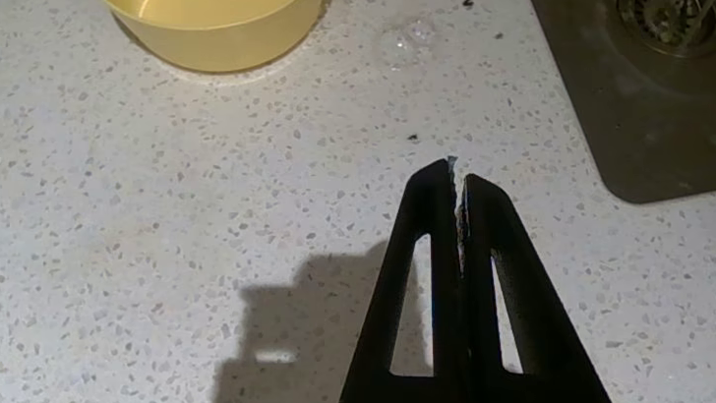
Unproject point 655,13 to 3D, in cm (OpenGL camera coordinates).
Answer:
(30.1, 19.0, -63.4)

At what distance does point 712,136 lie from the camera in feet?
1.857

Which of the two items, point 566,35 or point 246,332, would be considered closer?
point 246,332

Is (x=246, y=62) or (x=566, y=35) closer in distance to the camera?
(x=246, y=62)

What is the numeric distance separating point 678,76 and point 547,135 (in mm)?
365

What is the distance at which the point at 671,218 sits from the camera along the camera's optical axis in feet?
0.973

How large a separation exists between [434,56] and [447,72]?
0.012 meters

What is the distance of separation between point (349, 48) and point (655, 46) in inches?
16.19

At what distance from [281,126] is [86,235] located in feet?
0.332

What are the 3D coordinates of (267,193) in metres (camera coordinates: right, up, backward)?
(-0.041, 0.004, -0.298)

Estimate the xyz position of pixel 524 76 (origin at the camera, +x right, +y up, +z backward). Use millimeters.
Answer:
(87, 65, -329)

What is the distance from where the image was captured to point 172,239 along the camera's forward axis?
287 millimetres

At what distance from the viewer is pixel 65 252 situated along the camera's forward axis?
285mm

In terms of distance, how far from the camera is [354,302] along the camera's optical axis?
0.272 metres

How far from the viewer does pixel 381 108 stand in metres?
0.320

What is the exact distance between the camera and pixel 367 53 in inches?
13.22

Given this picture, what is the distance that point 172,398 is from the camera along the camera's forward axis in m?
0.255

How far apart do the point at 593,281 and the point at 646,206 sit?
5.0cm

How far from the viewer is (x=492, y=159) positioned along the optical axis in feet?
1.011

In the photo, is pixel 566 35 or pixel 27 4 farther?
pixel 566 35

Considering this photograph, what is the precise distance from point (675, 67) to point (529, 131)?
0.374m
